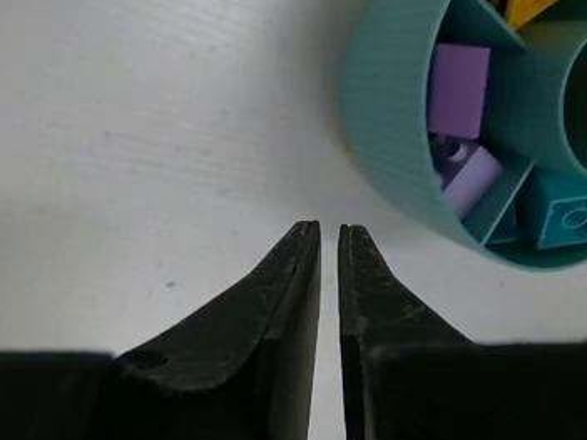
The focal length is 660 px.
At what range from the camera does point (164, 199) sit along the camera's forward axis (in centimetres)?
30.1

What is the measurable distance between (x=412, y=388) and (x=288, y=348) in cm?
7.3

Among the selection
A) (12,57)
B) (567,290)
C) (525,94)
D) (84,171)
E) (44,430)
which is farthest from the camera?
(567,290)

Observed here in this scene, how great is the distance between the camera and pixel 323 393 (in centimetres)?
35.6

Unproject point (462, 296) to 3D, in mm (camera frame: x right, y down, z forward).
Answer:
(98, 45, 378)

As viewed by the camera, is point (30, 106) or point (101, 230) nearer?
point (30, 106)

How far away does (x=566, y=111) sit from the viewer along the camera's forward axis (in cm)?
29.3

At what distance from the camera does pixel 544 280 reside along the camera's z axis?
0.40m

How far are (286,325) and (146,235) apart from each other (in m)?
0.21

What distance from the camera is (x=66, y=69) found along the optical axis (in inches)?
10.74

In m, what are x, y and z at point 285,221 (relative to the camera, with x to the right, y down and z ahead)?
(-0.004, 0.001, 0.325)

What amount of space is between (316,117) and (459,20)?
93 mm

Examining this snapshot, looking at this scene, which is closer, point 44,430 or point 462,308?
point 44,430

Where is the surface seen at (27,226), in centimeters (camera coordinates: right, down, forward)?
(-11.0, 0.2, 28.2)

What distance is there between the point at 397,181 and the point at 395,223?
0.08 m

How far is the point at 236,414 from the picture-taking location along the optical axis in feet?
0.22

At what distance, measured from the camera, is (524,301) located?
39.8 cm

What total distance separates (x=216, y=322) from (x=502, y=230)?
22.5 cm

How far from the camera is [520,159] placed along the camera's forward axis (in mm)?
259

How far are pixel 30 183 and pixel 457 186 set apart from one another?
175mm

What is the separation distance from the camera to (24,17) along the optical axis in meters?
0.26

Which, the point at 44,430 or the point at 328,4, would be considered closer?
the point at 44,430

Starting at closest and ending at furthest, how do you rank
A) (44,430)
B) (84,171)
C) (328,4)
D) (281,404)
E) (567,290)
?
1. (44,430)
2. (281,404)
3. (84,171)
4. (328,4)
5. (567,290)
